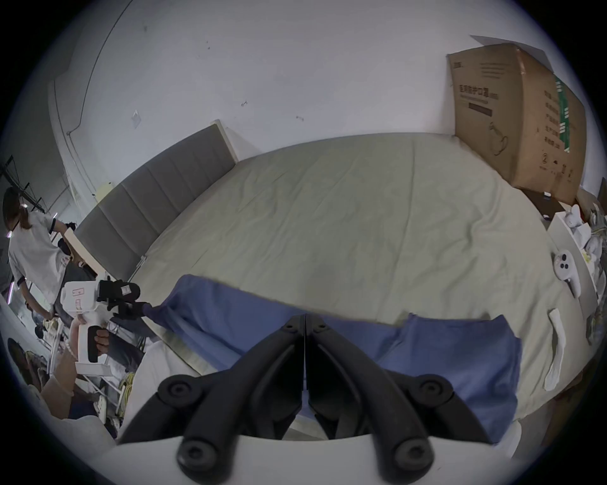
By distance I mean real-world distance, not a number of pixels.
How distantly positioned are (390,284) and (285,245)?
0.746 feet

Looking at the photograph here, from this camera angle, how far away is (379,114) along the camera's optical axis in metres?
0.770

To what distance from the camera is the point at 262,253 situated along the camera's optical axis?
390 mm

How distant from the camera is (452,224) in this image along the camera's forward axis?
0.287 m

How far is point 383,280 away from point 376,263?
3.6cm

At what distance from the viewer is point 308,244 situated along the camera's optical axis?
36.9 cm

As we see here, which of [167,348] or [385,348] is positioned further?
[167,348]

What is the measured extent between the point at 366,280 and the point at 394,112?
98.7cm

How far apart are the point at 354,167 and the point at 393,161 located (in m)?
0.145

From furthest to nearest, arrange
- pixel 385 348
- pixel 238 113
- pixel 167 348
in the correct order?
pixel 238 113, pixel 167 348, pixel 385 348

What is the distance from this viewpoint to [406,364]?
16.1cm

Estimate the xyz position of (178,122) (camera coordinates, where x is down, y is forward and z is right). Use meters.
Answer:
(-1.043, 1.068, -1.079)

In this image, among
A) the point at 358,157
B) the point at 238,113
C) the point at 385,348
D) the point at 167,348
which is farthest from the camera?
the point at 238,113

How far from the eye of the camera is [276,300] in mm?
294

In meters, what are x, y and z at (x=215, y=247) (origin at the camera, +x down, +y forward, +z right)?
(0.013, 0.464, -0.245)

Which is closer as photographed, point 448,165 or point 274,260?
point 274,260

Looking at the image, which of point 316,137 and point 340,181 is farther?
point 316,137

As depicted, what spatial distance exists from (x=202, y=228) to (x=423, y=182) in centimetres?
73.0

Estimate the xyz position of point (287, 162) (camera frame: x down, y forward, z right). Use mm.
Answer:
(-383, 801, -76)

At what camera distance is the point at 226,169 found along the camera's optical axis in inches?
44.78

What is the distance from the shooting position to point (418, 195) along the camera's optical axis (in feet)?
1.242

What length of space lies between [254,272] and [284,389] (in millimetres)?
304

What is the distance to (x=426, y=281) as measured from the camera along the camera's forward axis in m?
0.234
